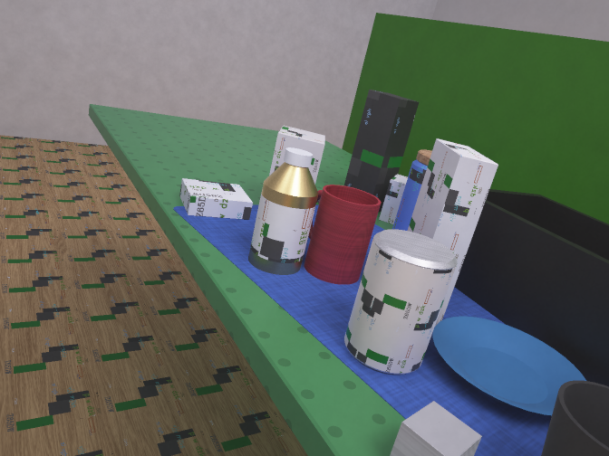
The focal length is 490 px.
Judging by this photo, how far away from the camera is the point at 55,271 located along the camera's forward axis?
1651 millimetres

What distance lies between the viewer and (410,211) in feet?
2.36

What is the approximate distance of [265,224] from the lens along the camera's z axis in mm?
537

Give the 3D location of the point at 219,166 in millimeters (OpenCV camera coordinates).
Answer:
(-157, -116, 929)

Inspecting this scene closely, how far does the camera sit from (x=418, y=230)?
53.0cm

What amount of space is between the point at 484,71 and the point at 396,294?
90.0 cm

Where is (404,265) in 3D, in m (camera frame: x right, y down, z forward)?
(0.079, 0.030, 0.380)

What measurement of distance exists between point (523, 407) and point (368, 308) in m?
0.15

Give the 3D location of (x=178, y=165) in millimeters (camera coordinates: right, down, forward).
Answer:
(-218, -110, 873)

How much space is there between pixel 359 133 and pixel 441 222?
406 millimetres

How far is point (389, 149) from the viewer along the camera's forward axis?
0.82 m

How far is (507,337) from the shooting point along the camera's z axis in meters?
0.50

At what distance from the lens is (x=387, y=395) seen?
15.31 inches

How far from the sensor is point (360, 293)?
420mm

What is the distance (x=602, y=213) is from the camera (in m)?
0.87

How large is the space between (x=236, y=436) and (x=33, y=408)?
441 millimetres

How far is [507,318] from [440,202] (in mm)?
185
